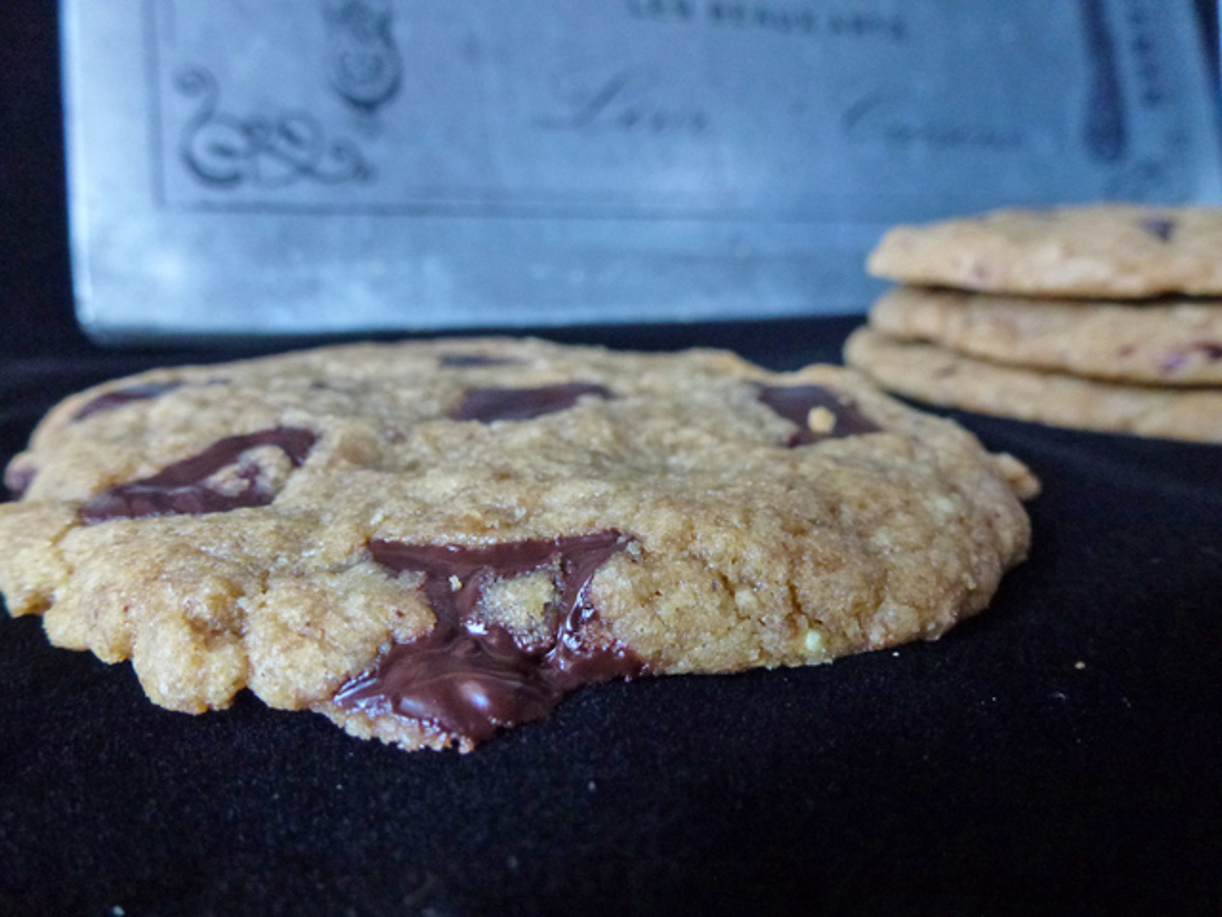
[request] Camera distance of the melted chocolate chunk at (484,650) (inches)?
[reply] 5.0
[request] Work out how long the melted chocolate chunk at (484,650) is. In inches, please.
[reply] 1.1
